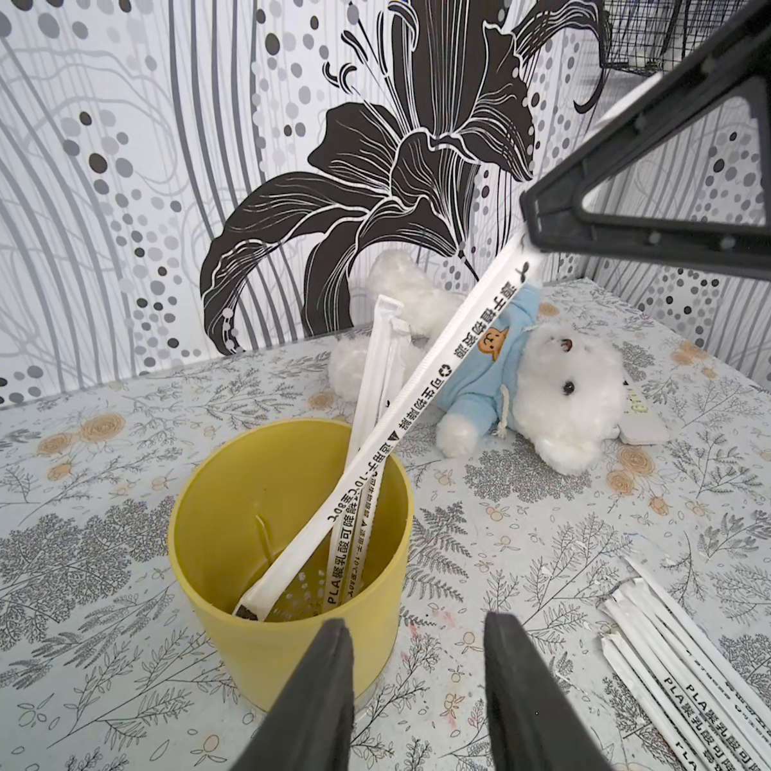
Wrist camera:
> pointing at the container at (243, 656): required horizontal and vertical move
75 mm to the left / 98 mm down
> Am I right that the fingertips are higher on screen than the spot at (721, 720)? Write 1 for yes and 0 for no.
1
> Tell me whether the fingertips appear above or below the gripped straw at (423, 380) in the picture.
below
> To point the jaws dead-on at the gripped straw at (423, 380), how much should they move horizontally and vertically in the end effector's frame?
3 mm to the right / 25 mm up
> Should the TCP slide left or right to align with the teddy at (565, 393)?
right
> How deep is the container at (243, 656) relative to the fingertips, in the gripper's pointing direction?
59 mm
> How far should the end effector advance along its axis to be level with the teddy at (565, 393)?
306 mm
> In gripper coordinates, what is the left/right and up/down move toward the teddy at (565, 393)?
144 mm to the right / 104 mm down
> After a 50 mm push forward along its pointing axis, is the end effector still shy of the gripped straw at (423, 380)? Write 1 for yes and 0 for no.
1
